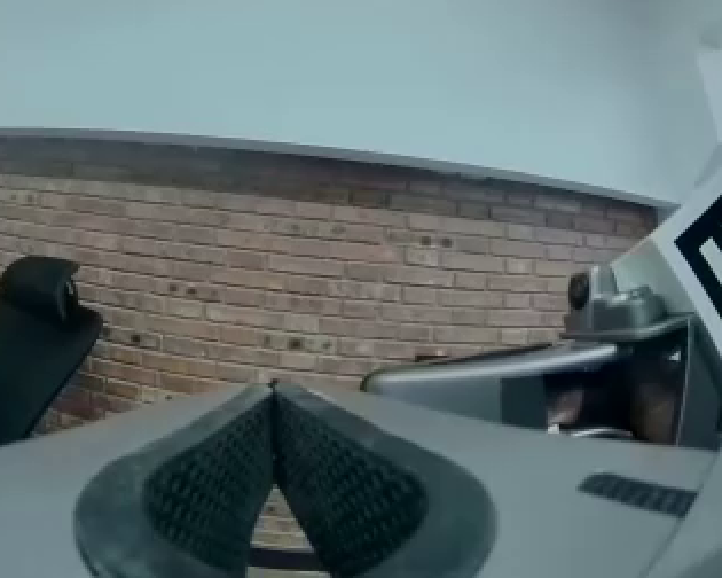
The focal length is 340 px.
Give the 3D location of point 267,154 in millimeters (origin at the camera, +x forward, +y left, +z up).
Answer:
(1011, 289, 424)

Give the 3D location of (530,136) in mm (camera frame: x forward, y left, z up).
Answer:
(1062, -579, 468)

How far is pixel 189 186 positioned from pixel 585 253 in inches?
57.56

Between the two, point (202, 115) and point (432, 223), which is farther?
point (432, 223)

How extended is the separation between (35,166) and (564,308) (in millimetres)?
2010

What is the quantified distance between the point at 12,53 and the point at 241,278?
1216 millimetres

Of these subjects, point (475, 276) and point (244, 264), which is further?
point (475, 276)

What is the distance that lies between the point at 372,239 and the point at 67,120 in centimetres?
106.5

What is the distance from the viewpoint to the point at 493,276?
1210 millimetres

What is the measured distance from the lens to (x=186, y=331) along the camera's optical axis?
3.264ft

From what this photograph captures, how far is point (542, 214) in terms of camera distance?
1244mm

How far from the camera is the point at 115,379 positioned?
0.95 meters

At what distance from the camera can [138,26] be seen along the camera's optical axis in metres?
0.75

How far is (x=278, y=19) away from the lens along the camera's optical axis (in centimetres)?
85.5

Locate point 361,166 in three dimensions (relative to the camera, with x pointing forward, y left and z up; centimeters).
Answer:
(108.3, -1.0, 39.3)

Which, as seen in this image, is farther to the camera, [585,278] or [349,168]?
[349,168]

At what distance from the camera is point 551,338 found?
1.28 metres

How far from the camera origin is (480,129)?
1.02 metres

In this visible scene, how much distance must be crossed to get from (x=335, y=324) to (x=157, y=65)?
39.33 inches

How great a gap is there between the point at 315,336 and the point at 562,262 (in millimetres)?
936

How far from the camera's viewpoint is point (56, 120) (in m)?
0.72
